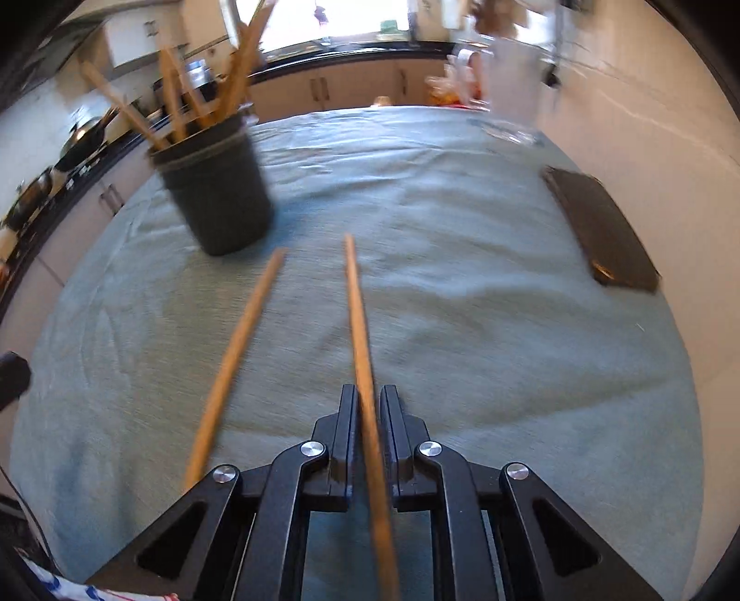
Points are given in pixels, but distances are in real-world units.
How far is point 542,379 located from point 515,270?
0.075 m

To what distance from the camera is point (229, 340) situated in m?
0.157

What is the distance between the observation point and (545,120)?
0.431 metres

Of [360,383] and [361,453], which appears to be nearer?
[361,453]

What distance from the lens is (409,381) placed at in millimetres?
133

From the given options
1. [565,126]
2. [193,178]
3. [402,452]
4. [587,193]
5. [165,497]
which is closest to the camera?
[402,452]

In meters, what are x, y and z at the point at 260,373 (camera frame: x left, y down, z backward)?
(0.056, 0.029, -0.143)

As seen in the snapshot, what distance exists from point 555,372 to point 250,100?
161.3 cm

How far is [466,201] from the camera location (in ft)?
0.681

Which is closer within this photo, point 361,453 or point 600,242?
point 361,453

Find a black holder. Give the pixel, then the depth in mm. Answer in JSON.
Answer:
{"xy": [217, 193], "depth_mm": 159}

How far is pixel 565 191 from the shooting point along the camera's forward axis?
20.1 cm

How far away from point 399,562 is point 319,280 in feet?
0.524

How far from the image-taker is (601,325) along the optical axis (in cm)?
13.4

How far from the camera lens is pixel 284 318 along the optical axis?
0.162m

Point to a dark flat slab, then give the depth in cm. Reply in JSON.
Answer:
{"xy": [601, 230], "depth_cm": 16.9}

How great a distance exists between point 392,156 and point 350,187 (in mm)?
75

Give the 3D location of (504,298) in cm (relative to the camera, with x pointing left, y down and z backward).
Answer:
(-8.2, -1.2, -15.3)

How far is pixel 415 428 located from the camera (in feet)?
0.302
